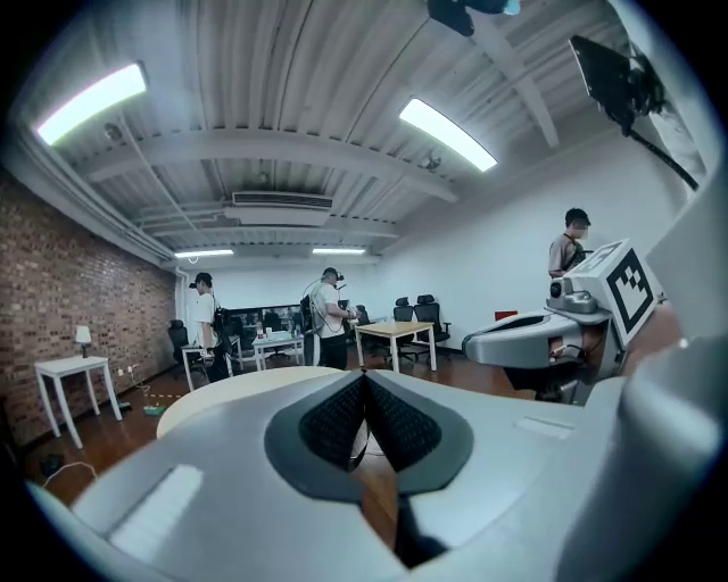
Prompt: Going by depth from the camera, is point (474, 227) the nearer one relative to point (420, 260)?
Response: Yes

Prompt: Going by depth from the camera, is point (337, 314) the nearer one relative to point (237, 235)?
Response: Yes

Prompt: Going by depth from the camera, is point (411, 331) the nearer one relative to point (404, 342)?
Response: Yes

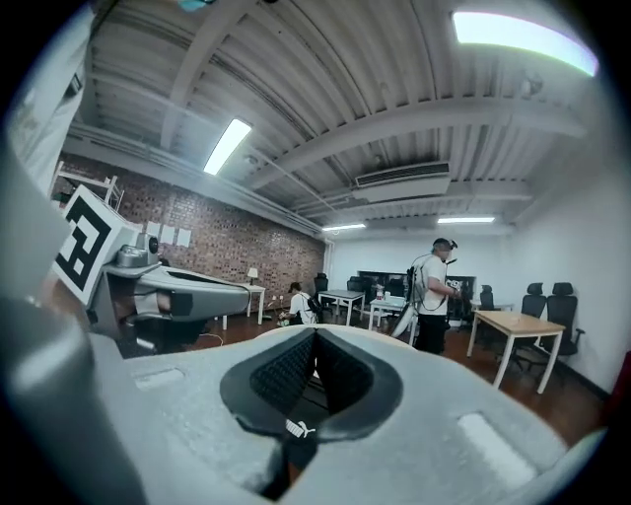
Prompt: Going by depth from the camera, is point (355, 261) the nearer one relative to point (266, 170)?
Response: No

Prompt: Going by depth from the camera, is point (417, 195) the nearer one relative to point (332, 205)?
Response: Yes

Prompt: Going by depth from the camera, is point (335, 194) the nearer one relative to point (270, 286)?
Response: Yes

